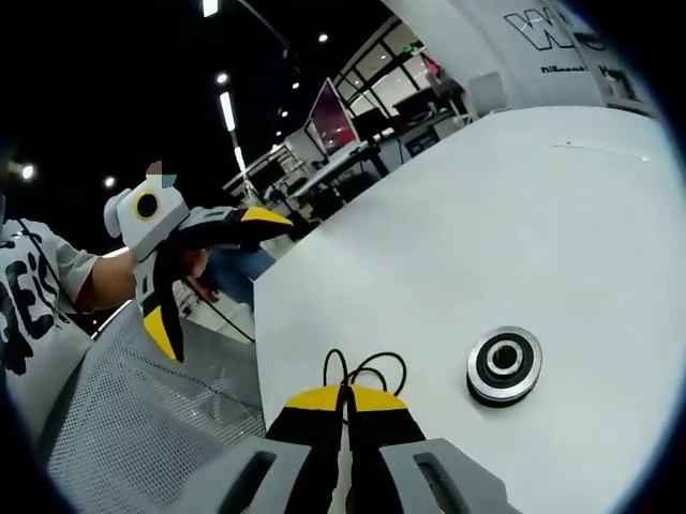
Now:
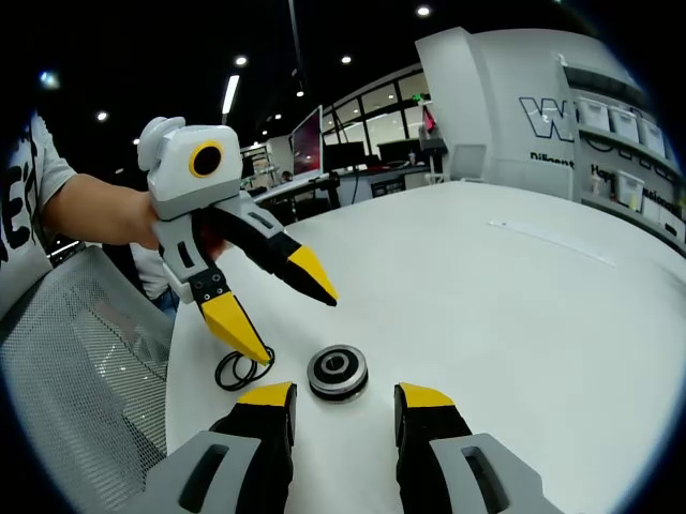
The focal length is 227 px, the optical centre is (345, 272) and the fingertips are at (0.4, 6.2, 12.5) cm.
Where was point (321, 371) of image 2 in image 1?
[487, 369]
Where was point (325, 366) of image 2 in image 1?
[492, 363]
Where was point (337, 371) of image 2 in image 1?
[509, 368]
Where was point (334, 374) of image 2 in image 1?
[507, 373]
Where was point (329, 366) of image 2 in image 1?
[497, 362]
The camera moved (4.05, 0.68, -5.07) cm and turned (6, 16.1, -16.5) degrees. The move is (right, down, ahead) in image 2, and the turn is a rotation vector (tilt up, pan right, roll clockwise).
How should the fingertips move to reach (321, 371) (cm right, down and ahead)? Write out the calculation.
Same point in image 1: (487, 369)
Lens distortion: too large to triangulate
Depth ≈ 14.2 cm
Right of the camera ≈ -1.6 cm
Down from the camera ≈ 6.6 cm
From the fingertips = (right, down, depth) − fingertips = (-1.6, 6.6, 14.2) − (0.4, 6.2, 12.5) = (-2.0, 0.4, 1.7) cm
Is that point where the fingertips would close? no
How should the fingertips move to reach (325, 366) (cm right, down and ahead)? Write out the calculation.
Same point in image 1: (492, 363)
Lens distortion: too large to triangulate
Depth ≈ 14.3 cm
Right of the camera ≈ -1.3 cm
Down from the camera ≈ 6.3 cm
From the fingertips = (right, down, depth) − fingertips = (-1.3, 6.3, 14.3) − (0.4, 6.2, 12.5) = (-1.7, 0.1, 1.8) cm
Is that point where the fingertips would close? no
